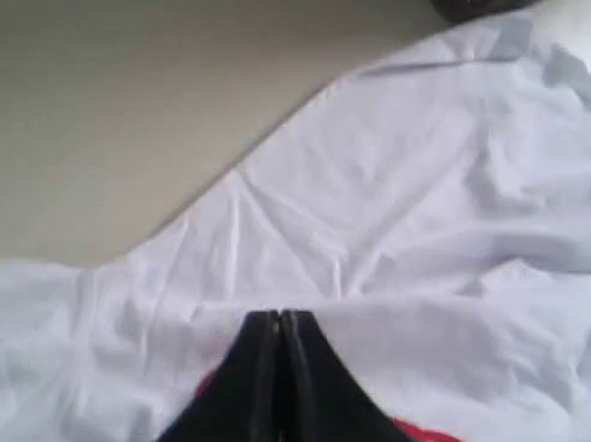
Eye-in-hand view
Which has more distance from the camera: the surface at <491, 372> or the T-shirt near <436, 200>?
The T-shirt near <436, 200>
How far is the surface at <37, 123> from me, looking through this camera? Measure in centimetres.
About 35.1 centimeters
the depth at the surface at <80, 249>? Measure in centimetres.
About 33.1 centimeters
Which is nearest the camera out of the surface at <536, 216> and the surface at <63, 142>?
The surface at <63, 142>
distance from camera to the surface at <309, 224>? Measure in centimetres.
About 37.6 centimeters
At what distance from the camera does the surface at <584, 273> appear? Measure in centimetres.
About 40.4 centimeters
how far is the surface at <37, 123> from the T-shirt near <436, 200> in real life
Measure in centimetres.
About 26.1 centimeters
how far between the surface at <536, 216> and the surface at <63, 142>
Measure in centimetres.
About 31.6 centimeters
